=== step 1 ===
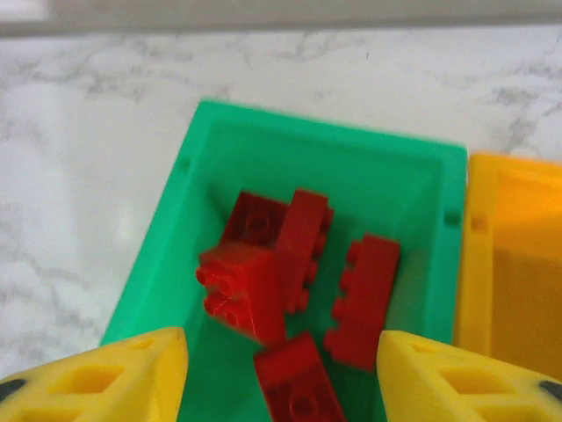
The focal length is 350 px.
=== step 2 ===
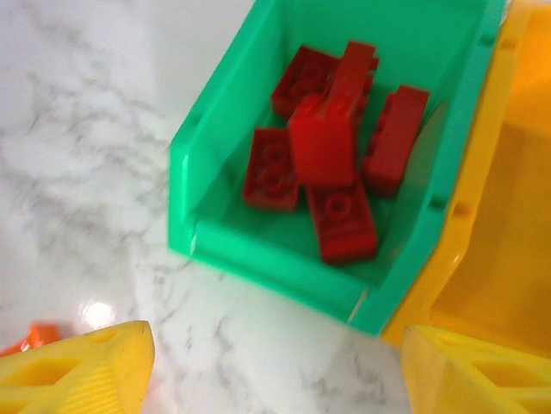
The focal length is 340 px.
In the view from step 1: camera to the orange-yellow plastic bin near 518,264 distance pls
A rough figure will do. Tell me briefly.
199 millimeters.
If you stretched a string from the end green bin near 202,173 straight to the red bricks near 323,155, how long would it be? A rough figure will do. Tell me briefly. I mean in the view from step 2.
Best guess: 64 millimeters.
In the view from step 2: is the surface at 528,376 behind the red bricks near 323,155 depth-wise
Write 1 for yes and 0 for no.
0
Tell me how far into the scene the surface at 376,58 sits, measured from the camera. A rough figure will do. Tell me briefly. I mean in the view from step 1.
It's roughly 264 millimeters from the lens.
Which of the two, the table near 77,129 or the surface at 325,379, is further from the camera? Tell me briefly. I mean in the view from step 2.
The table near 77,129, by depth.
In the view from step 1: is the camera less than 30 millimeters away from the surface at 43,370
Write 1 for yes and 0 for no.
0
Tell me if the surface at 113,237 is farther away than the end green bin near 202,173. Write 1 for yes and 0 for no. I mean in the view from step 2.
1
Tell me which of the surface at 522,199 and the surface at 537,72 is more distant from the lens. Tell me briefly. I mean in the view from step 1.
Looks like the surface at 537,72.
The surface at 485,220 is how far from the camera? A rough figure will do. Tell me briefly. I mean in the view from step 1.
131 millimeters or so.
